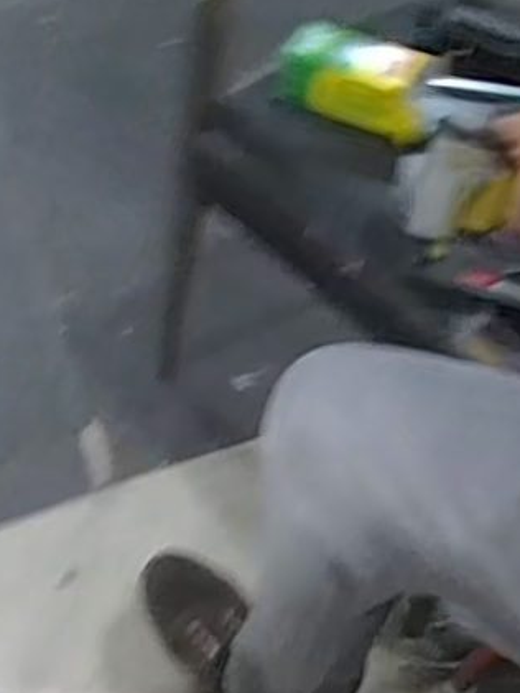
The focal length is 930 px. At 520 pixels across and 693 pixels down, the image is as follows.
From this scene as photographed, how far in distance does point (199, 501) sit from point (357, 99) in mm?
521

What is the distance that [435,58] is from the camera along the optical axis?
0.91 m

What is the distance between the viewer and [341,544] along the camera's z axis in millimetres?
646

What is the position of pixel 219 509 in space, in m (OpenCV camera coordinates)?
(-0.048, 0.195, 1.124)

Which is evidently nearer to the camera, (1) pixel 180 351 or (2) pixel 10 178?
(1) pixel 180 351

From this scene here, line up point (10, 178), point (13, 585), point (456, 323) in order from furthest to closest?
point (10, 178)
point (13, 585)
point (456, 323)

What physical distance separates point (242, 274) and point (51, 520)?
1.344ft

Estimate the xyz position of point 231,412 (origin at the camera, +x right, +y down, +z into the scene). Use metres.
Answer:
(-0.039, 0.089, 1.269)

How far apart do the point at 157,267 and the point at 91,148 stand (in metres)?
0.43

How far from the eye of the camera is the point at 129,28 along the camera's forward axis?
1741mm

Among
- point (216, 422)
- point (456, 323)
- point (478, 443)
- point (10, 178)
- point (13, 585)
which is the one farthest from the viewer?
point (10, 178)

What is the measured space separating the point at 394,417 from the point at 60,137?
1144mm

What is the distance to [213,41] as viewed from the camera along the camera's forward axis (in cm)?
180.8

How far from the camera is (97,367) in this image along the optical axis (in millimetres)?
1268

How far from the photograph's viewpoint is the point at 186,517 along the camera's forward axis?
1125 mm

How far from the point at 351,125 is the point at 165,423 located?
0.53 metres

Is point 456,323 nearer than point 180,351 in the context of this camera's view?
Yes

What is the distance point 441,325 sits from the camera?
781mm

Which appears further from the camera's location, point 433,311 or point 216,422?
point 216,422

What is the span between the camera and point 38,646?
1.04 metres

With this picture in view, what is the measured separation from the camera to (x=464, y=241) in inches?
29.15

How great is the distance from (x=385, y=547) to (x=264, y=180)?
43.7cm

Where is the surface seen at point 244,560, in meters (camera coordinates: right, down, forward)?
(-0.018, 0.246, 1.081)
